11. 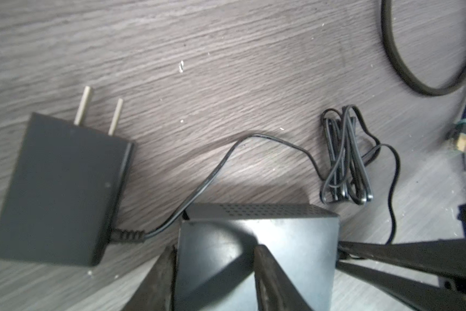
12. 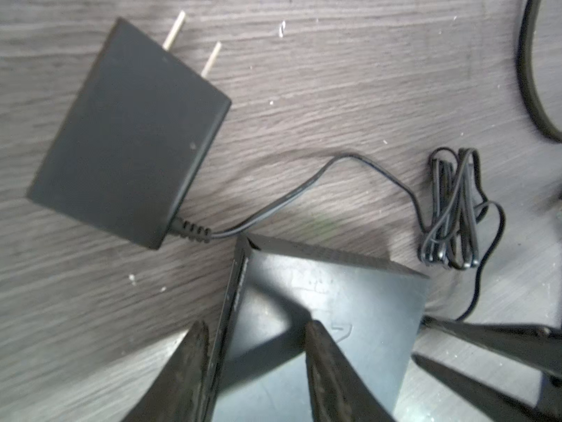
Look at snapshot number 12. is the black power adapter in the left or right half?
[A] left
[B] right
A

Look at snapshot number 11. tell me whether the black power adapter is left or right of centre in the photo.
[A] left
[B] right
A

